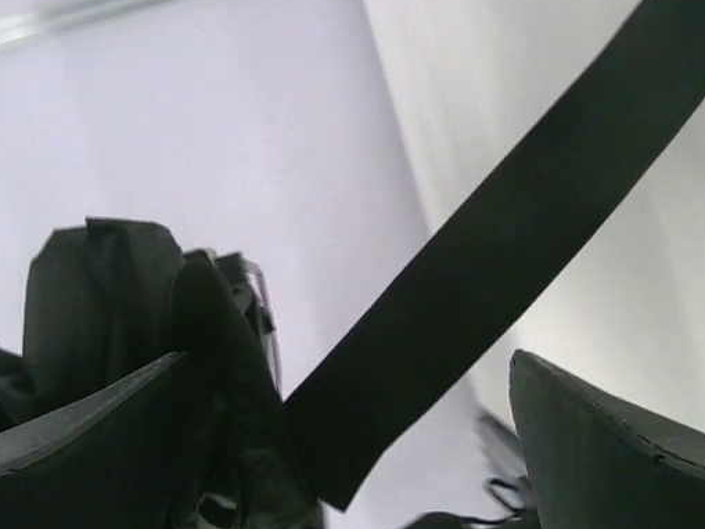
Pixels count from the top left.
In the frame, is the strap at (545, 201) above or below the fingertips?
above
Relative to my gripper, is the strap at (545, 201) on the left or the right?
right
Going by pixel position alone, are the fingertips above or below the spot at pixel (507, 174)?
below
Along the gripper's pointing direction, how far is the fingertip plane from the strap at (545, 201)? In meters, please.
around 0.027 m
